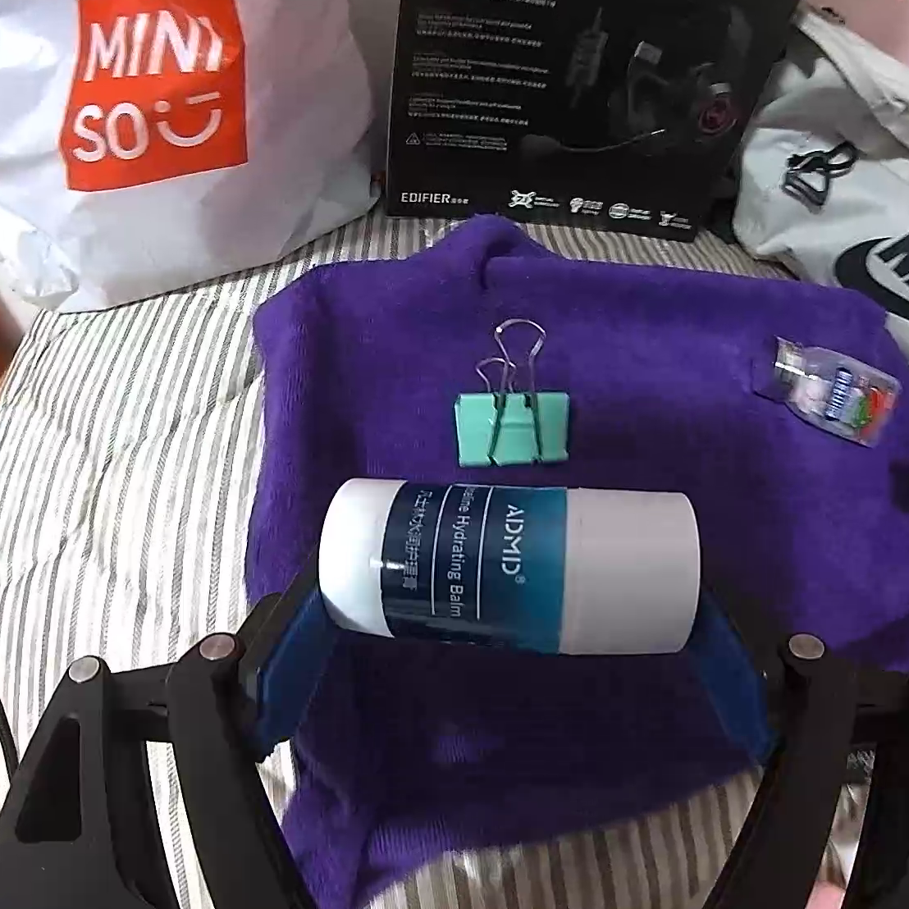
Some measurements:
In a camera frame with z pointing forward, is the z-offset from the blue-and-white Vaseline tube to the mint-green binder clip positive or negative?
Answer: Positive
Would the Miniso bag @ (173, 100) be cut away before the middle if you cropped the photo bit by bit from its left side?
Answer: Yes
